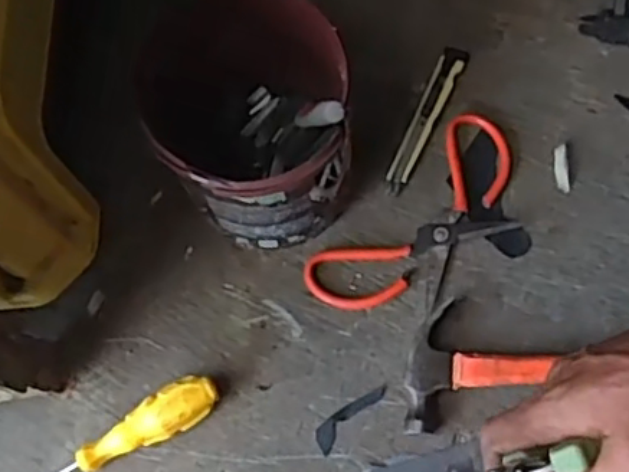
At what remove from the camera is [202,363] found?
2.008 ft

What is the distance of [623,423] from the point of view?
13.62 inches

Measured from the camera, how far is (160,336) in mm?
622

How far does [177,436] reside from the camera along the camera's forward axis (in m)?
0.59

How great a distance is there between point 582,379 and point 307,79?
0.33 metres

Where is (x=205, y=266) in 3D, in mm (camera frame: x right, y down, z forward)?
(-86, 24, 635)

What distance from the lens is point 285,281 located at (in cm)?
62.8

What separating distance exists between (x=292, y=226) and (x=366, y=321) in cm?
9.2

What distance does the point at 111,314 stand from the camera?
63.0cm

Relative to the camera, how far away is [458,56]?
675 millimetres

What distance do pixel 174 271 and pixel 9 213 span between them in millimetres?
132

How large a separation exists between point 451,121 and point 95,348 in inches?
13.28

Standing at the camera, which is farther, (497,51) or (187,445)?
(497,51)

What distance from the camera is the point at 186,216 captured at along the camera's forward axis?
0.65 m

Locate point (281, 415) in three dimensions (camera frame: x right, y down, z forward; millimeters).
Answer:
(-24, 132, 592)

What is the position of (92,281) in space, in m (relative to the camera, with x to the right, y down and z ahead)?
(-0.175, 0.036, 0.639)

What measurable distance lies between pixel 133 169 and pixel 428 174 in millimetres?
244

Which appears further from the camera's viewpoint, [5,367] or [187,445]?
[187,445]

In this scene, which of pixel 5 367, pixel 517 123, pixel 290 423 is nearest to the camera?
pixel 5 367

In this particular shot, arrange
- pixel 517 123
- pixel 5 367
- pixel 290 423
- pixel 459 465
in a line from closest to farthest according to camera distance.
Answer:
pixel 459 465 < pixel 5 367 < pixel 290 423 < pixel 517 123

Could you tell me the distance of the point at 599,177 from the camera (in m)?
0.64

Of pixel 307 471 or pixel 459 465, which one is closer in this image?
pixel 459 465

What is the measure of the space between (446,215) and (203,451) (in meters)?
0.26
